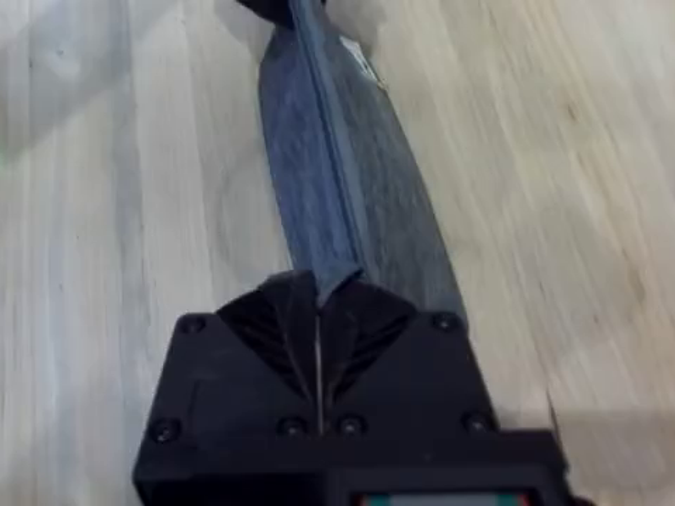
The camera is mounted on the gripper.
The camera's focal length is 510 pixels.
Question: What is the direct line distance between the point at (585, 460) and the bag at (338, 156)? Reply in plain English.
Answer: 19.8cm

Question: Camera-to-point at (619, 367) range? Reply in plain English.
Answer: Roughly 27.5cm from the viewpoint.

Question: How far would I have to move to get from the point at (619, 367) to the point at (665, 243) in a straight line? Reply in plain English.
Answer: roughly 7.2cm

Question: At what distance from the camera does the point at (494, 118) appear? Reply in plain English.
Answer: About 31.9cm from the camera.

